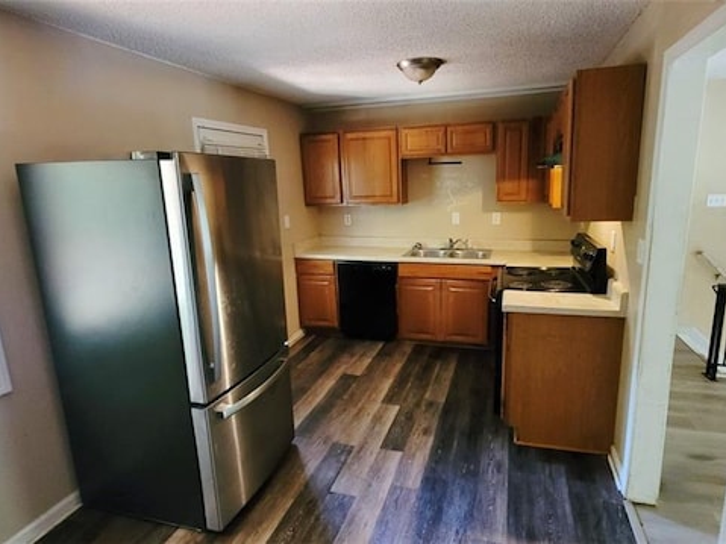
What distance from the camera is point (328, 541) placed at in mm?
1868

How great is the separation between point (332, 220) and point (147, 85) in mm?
2425

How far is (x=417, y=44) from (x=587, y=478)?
2540 mm

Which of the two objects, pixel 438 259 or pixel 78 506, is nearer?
pixel 78 506

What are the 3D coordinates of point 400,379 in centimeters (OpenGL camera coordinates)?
(31, -87, -338)

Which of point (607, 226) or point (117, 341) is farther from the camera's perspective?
point (607, 226)

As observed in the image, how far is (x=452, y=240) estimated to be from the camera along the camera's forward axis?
4320 millimetres

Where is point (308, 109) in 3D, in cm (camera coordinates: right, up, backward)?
(-56, 170, -445)

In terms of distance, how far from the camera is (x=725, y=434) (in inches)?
94.6

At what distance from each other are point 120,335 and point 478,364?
272cm

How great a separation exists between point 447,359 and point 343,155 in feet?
7.32

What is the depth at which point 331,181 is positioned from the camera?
4319mm

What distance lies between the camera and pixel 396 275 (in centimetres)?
397

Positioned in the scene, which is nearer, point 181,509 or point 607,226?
point 181,509

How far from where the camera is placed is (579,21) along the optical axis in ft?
6.70

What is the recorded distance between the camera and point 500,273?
3.29 m

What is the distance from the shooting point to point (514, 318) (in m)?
2.31

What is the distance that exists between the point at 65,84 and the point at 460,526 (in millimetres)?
2807

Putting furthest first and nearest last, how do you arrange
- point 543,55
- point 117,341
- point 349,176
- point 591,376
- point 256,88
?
1. point 349,176
2. point 256,88
3. point 543,55
4. point 591,376
5. point 117,341

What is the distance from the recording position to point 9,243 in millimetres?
1901

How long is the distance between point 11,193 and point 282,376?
150 centimetres

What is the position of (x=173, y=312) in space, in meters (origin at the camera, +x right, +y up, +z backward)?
(-0.77, -0.17, -1.77)

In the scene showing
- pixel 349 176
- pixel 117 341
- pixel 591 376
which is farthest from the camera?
pixel 349 176
